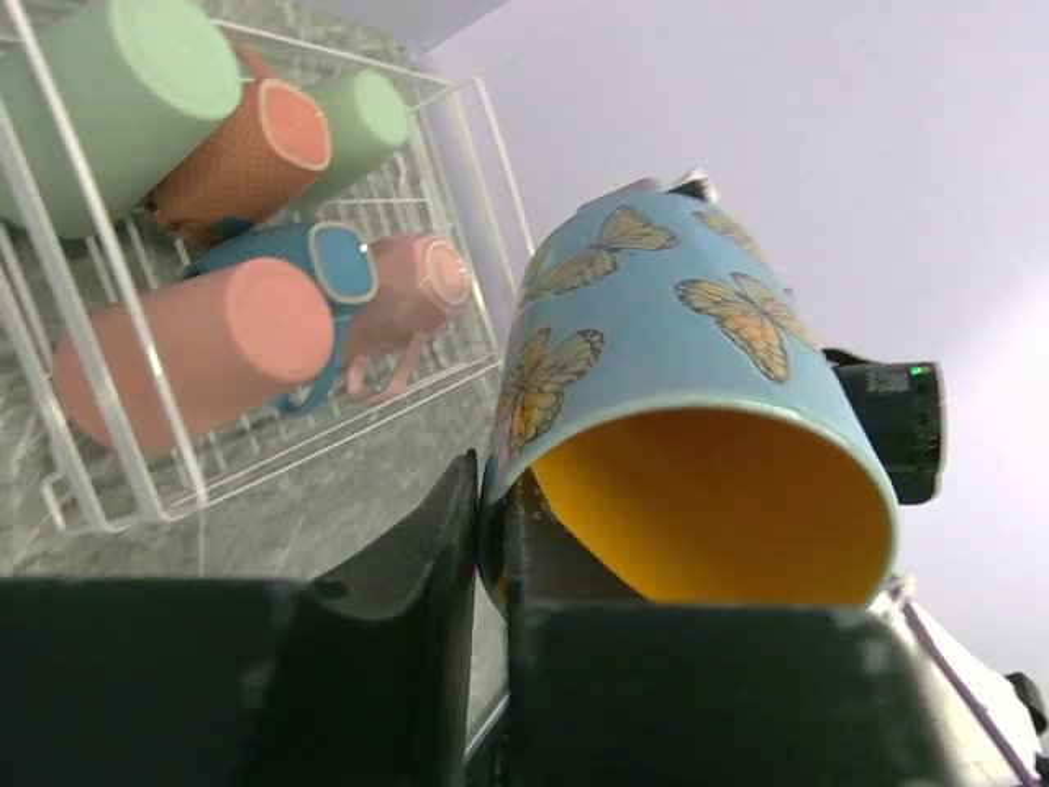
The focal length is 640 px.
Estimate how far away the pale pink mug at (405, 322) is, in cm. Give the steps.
Actual span ≈ 12.2 cm
Edges: (386, 401), (428, 234)
Span in the image = √((428 − 386)² + (401 − 234)²) = 172 px
Distance = focal length × actual span / span in the image = 640 × 12.2 / 172 = 45.4 cm
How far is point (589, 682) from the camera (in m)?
0.031
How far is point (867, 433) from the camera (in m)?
0.304
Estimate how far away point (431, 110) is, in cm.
77.6
